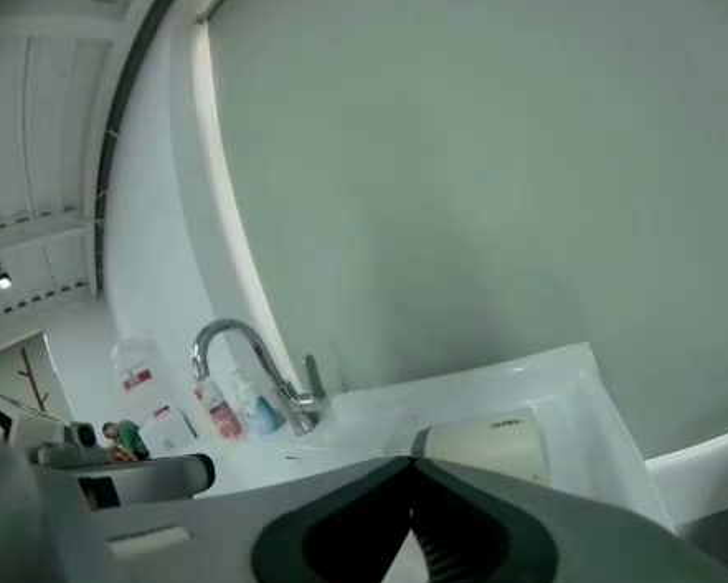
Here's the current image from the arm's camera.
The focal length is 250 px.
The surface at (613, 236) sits 28.0 cm from the camera.
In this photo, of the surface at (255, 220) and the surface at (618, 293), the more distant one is the surface at (255, 220).
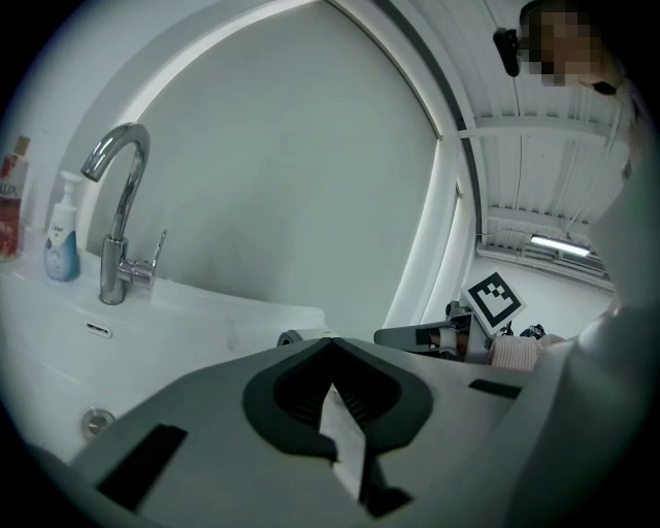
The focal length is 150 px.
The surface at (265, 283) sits 49.1 cm from the camera.
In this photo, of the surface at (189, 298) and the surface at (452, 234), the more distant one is the surface at (452, 234).
